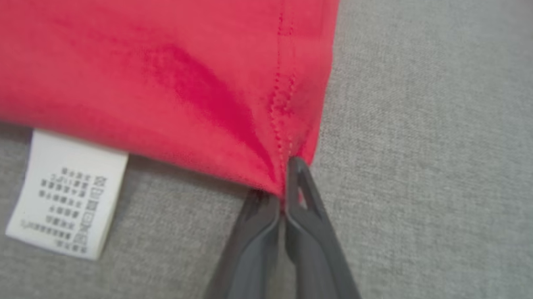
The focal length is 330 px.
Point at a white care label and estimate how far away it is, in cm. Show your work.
Location: (66, 196)
Edge pixels: (52, 251), (82, 142)
Apparent span = √((82 − 52)² + (251 − 142)²) = 113 px
Real span ≈ 2.9 cm
Depth = focal length × real span ÷ apparent span = 330 × 2.9 ÷ 113 = 8.5 cm
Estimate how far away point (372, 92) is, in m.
0.122
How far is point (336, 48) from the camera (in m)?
0.131
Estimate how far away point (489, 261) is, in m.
0.097
